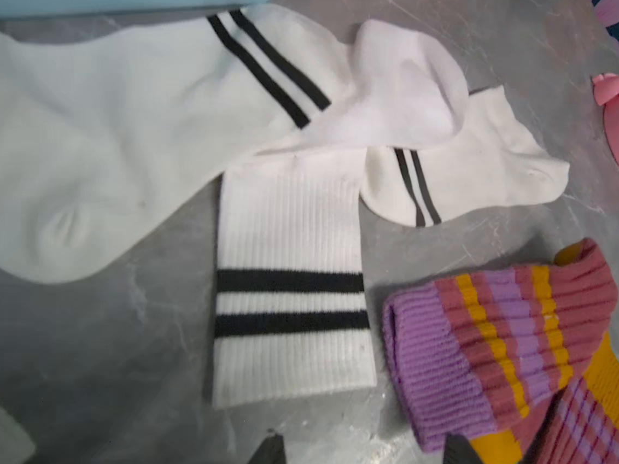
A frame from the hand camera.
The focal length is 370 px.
Measure the straight-line distance from the surface at (202,124) to the surface at (542,15). Measure in centimeters. -> Around 37.0cm
Measure the straight-line distance from the surface at (403,346) to the surface at (146,163). Measure in centimeters. -> Around 13.9cm
Measure the straight-line distance from the surface at (561,133) to the surface at (501,72). Measure in centimeters. -> Around 7.8cm
Give me the depth of the surface at (202,124). Measure in centimeters. -> Around 18.3cm
How far from the camera would you say the surface at (146,163) is, in centimeters? -> Around 16.9cm
How far into the scene is the surface at (501,72), counting from the camera, in centimeters? -> Around 29.1cm
Guess how far the surface at (561,133) is from the lens. Measure in centimeters. -> Around 30.0cm
The surface at (143,353) vs the surface at (403,346), which is nearer the lens? -> The surface at (143,353)
